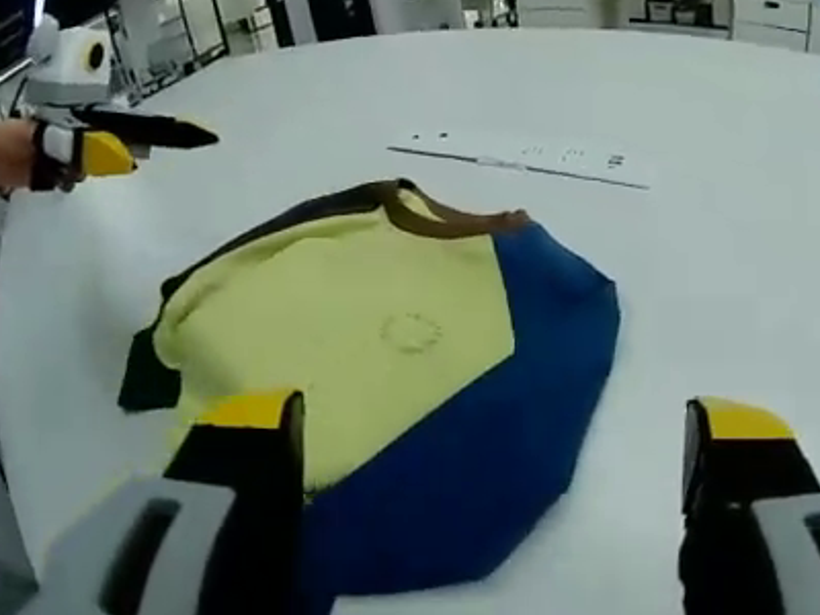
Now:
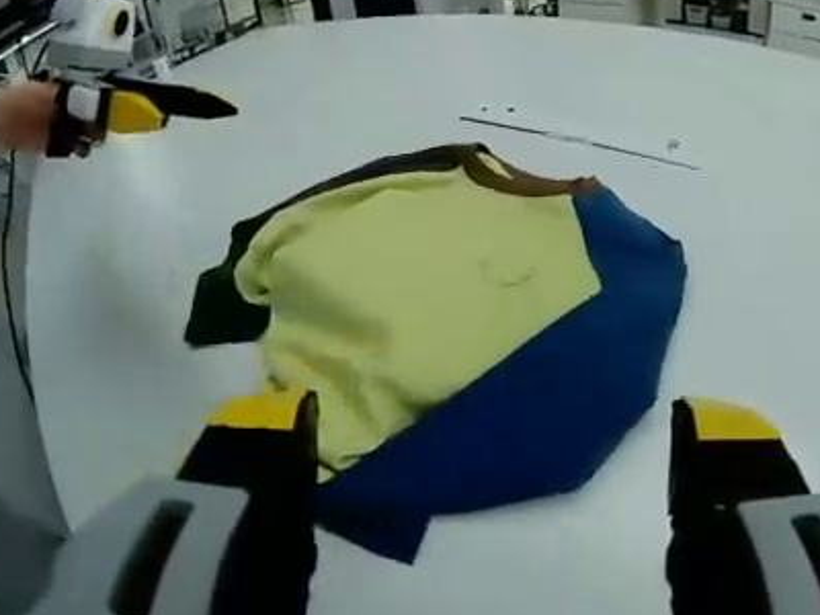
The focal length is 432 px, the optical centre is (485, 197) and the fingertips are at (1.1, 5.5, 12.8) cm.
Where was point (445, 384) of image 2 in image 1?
[340, 465]
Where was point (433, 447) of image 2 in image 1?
[336, 529]
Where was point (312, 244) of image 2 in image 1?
[223, 307]
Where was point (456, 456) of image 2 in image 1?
[355, 540]
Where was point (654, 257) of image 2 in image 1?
[584, 301]
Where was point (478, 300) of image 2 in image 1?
[379, 367]
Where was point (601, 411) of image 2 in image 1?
[520, 482]
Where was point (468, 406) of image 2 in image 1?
[372, 484]
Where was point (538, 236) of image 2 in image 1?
[453, 286]
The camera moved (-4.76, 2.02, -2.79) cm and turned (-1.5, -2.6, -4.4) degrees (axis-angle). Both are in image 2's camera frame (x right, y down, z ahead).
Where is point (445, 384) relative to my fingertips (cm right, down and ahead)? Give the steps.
In image 1: (340, 465)
Lens distortion: too large to triangulate
Depth by eye ≈ 18.6 cm
Right of the camera ≈ -1.9 cm
Down from the camera ≈ 8.6 cm
From the fingertips = (right, down, depth) - fingertips = (-1.9, 8.6, 18.6) - (1.1, 5.5, 12.8) = (-3.0, 3.1, 5.8) cm
Between the fingers? no
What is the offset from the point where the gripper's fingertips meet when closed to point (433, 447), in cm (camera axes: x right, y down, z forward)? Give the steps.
In image 1: (336, 529)
Lens distortion: too large to triangulate
Depth by eye ≈ 16.6 cm
Right of the camera ≈ -2.3 cm
Down from the camera ≈ 11.0 cm
From the fingertips = (right, down, depth) - fingertips = (-2.3, 11.0, 16.6) - (1.1, 5.5, 12.8) = (-3.4, 5.5, 3.8) cm
Between the fingers? no
